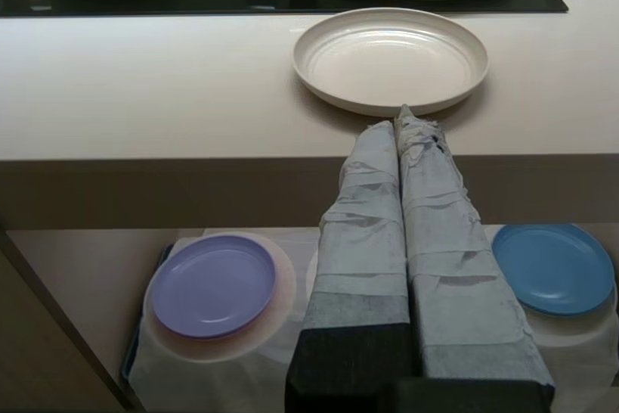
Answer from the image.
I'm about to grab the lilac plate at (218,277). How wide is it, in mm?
191 mm
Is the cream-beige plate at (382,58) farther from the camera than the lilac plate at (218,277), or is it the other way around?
the lilac plate
